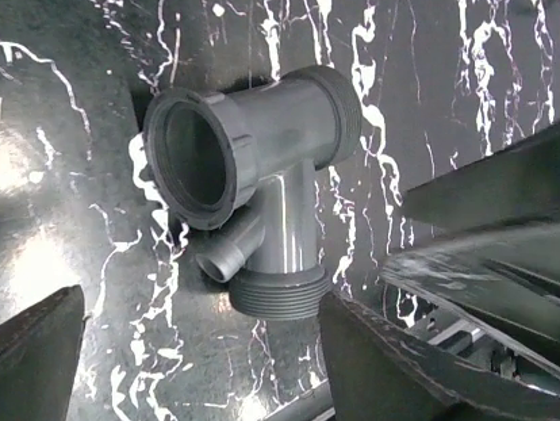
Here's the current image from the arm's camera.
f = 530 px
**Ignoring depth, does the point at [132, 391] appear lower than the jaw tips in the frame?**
Yes

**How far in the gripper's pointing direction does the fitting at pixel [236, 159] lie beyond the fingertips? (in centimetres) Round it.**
9 cm

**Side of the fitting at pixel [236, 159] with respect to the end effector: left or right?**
Right

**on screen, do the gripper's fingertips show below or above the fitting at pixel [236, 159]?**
Below

